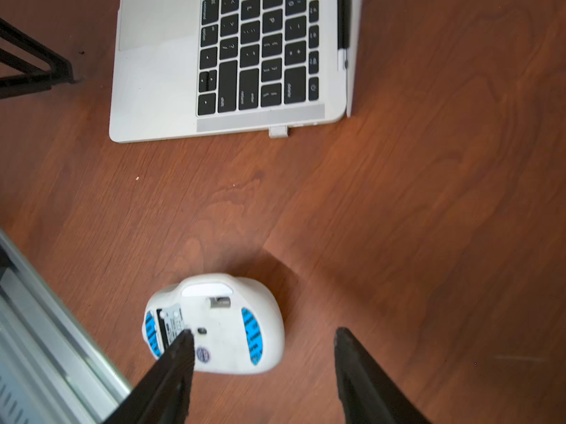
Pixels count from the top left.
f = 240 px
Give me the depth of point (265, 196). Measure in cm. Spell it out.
Nineteen centimetres.
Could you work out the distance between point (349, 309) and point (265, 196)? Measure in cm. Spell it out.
Ten centimetres.
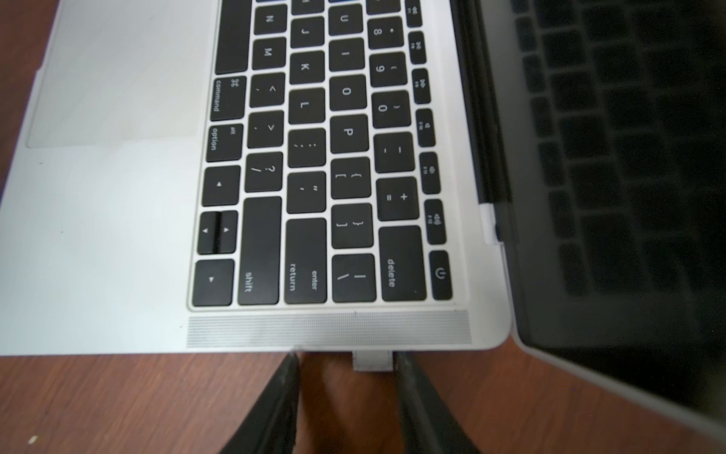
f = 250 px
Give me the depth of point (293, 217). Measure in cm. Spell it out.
Eleven centimetres.
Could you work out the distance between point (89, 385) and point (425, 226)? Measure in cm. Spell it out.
Fifteen centimetres.
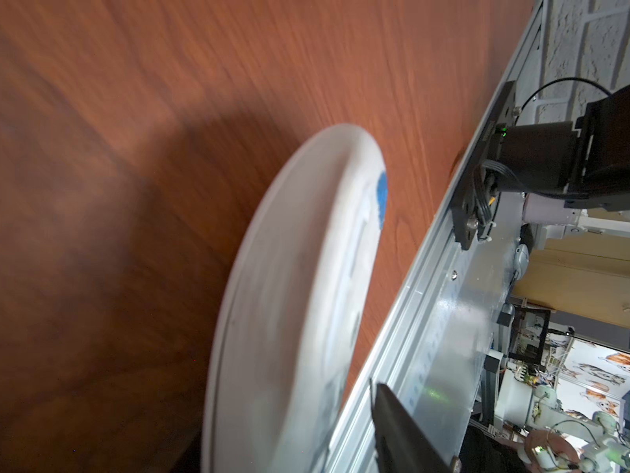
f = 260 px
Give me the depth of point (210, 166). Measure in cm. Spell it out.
Seven centimetres.
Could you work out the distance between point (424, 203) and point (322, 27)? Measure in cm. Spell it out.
Thirteen centimetres.
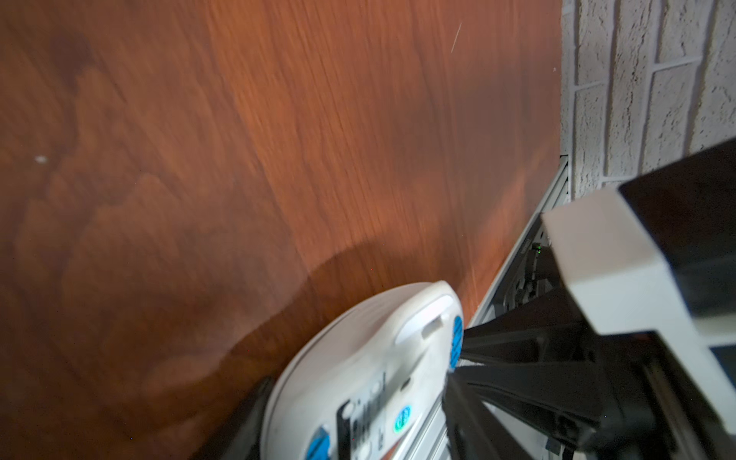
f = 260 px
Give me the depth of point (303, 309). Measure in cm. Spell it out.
Ten centimetres.
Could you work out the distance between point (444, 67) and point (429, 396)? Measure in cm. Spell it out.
Eighteen centimetres.
